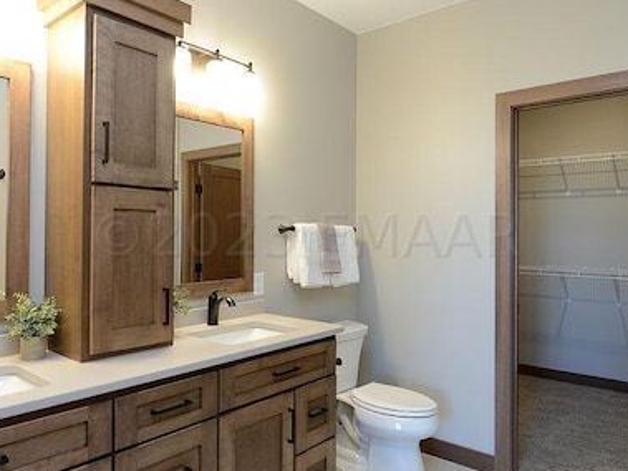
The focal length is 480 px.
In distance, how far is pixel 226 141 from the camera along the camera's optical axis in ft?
7.99

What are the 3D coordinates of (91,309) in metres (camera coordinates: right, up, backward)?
(-0.74, -0.25, -1.61)

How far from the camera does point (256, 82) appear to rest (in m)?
2.57

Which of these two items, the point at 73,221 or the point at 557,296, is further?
the point at 557,296

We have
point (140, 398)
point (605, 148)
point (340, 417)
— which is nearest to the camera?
point (140, 398)

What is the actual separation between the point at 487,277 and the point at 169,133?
1.85 m

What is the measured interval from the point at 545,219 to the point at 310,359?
313cm

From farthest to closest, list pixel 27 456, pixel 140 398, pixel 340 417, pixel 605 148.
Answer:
pixel 605 148
pixel 340 417
pixel 140 398
pixel 27 456

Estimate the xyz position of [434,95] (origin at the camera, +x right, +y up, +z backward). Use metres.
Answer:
(0.73, 0.84, -2.92)

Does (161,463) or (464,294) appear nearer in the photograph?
(161,463)

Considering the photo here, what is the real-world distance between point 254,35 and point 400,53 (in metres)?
1.00

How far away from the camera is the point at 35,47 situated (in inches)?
69.0

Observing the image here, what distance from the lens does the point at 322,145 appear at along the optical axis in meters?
3.00

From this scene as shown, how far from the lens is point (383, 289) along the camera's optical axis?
3.14 m

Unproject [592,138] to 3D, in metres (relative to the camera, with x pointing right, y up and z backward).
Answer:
(2.29, 0.80, -4.02)

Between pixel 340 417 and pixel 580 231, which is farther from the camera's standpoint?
pixel 580 231

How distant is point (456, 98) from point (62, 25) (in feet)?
6.78

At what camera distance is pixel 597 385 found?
408 cm

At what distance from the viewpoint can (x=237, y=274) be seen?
249 centimetres

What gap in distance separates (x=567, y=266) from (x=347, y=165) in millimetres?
2314

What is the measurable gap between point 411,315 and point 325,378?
103 cm

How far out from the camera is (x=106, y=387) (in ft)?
4.46

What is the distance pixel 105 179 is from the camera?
65.1 inches
